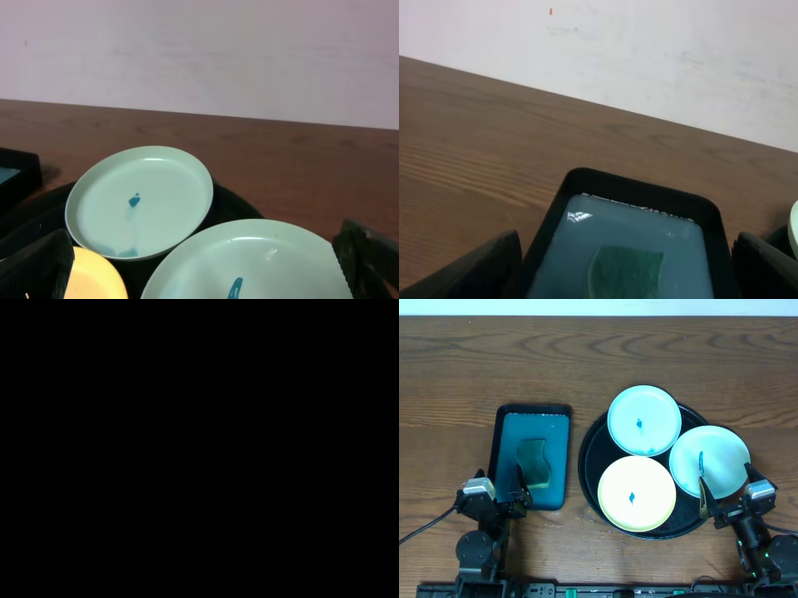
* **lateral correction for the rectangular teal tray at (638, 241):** right
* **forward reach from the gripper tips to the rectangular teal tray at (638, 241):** 6.1 inches
